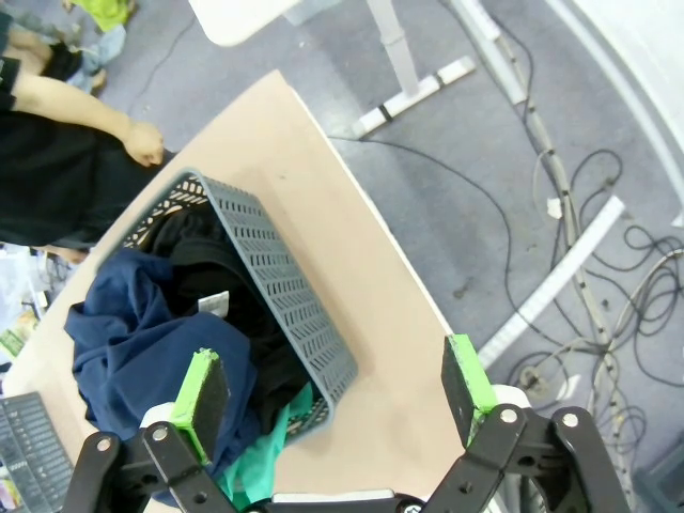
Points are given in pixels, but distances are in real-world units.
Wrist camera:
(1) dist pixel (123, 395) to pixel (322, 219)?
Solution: 30.3 cm
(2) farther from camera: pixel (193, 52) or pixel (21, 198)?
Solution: pixel (193, 52)
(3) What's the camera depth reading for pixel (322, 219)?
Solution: 46.9 cm
